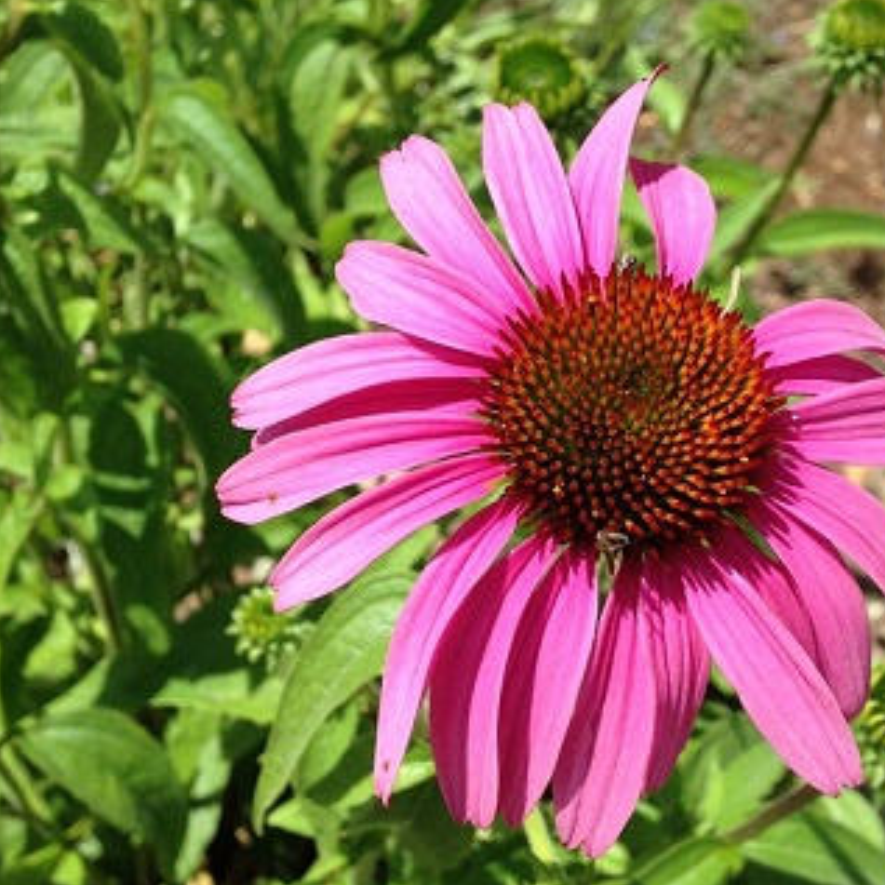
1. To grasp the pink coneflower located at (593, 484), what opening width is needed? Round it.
10 centimeters.
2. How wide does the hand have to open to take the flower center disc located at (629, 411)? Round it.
4 centimeters.
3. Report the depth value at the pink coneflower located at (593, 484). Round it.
31 centimeters.
